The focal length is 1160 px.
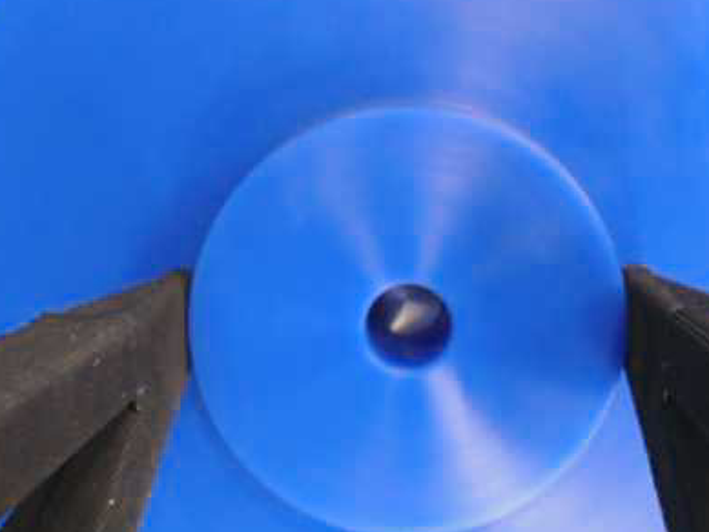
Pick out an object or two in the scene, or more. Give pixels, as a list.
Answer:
- large gear [409, 28]

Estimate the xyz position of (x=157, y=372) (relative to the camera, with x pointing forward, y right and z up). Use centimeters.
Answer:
(16.8, -2.8, -1.5)

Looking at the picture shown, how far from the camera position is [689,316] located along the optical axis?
134 mm

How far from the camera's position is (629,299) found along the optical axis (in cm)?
16.0

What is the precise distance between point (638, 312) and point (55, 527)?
0.079m

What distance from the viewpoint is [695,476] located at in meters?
0.136

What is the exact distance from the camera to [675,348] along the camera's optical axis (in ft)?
0.448

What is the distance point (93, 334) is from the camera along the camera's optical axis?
14.0 centimetres

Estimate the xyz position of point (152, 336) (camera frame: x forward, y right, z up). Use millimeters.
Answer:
(164, -28, -10)

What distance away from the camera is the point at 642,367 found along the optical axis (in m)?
0.153

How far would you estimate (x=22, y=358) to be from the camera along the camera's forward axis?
0.424ft

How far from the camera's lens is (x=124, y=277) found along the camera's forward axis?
0.198 m
